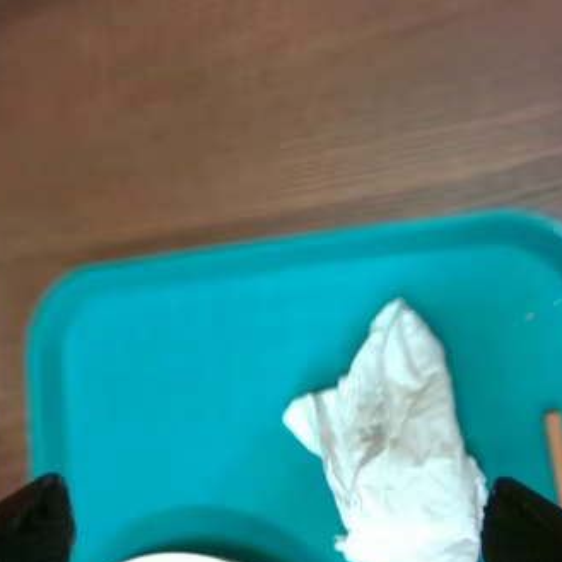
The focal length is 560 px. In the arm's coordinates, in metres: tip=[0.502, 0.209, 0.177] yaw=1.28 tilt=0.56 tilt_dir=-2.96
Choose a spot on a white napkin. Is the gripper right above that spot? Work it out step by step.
White napkin: at (376, 424)
Spot straight below the gripper: (374, 403)
Offset right in the image: about 0.001 m
Offset up in the image: about -0.009 m
Image right, in the arm's axes = (cos(yaw), sin(yaw)) = (cos(1.28), sin(1.28)) = (0.287, 0.958)
Image up, in the arm's axes = (-sin(yaw), cos(yaw)) = (-0.958, 0.287)
Move = offset right * image right + offset up * image up = 0.001 * (0.287, 0.958) + (-0.009) * (-0.958, 0.287) = (0.009, -0.002) m
New position = tip + move = (0.502, 0.209) + (0.009, -0.002) = (0.511, 0.207) m
Length of the move = sqrt(0.009^2 + (-0.002)^2) = 0.009 m
Lined up (within 0.02 m)? 0.009 < 0.02, so yes
